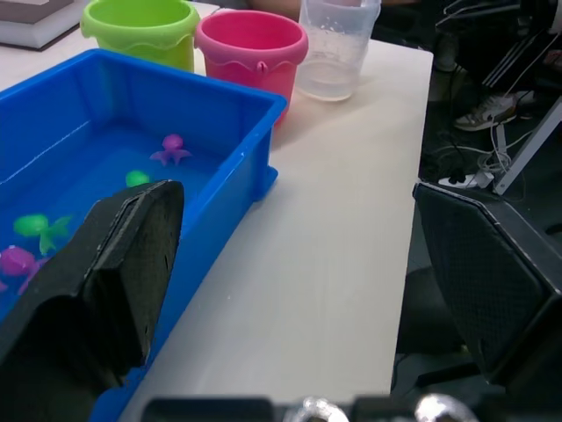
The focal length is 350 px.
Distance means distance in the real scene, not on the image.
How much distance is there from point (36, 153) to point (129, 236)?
0.927ft

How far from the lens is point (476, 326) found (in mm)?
71

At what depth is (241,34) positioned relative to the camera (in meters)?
0.39

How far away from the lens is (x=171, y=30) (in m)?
0.34

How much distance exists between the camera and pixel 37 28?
1.581ft

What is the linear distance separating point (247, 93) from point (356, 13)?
0.19 meters

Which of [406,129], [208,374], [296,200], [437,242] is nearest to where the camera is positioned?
[437,242]

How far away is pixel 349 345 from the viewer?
0.745 ft

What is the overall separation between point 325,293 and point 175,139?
0.20m

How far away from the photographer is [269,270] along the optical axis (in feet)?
0.87

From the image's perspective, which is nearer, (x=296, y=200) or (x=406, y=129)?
(x=296, y=200)

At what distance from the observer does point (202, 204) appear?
18.8 centimetres

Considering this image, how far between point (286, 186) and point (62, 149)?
203 mm

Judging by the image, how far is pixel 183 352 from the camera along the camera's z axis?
0.695ft

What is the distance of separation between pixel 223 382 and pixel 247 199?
136 millimetres

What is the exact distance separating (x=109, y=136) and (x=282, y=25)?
22.2 cm

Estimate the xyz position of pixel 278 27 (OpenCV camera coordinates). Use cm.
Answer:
(0.0, -20.4, 38.7)

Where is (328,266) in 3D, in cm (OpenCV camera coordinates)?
(3.9, 4.5, 27.2)

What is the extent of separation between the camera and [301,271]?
266mm

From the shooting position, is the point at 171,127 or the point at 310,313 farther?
the point at 171,127

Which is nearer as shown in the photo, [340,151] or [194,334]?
[194,334]

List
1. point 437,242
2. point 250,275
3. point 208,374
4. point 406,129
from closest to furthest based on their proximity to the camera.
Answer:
point 437,242
point 208,374
point 250,275
point 406,129

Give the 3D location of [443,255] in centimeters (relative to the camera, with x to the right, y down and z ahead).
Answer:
(4.1, 1.1, 8.4)
